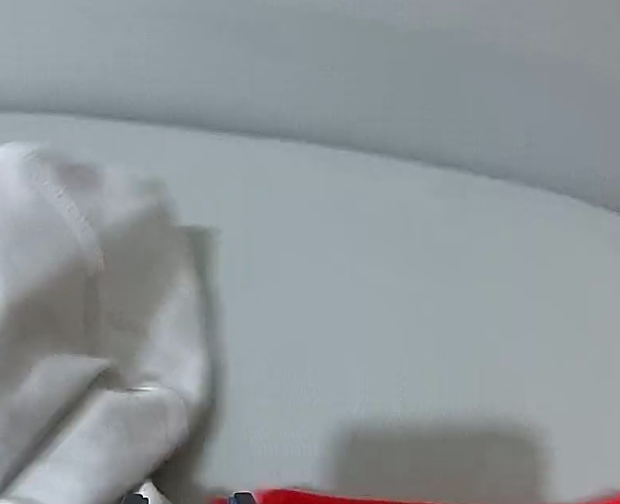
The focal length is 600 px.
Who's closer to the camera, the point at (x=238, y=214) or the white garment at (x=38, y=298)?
Of the point at (x=238, y=214) and the white garment at (x=38, y=298), the camera is closer to the white garment at (x=38, y=298).
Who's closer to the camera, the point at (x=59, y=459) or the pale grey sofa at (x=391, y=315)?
Of the point at (x=59, y=459) and the pale grey sofa at (x=391, y=315), the camera is closer to the point at (x=59, y=459).
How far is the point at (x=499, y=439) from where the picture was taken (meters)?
The camera is separated from the point at (x=499, y=439) by 0.272 m.
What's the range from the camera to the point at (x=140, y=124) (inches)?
The point at (x=140, y=124) is at a depth of 18.0 in.
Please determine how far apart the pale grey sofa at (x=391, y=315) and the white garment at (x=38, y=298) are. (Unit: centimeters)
The pale grey sofa at (x=391, y=315) and the white garment at (x=38, y=298) sit about 20.2 cm from each other.
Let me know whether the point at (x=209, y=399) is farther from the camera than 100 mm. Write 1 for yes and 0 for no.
1
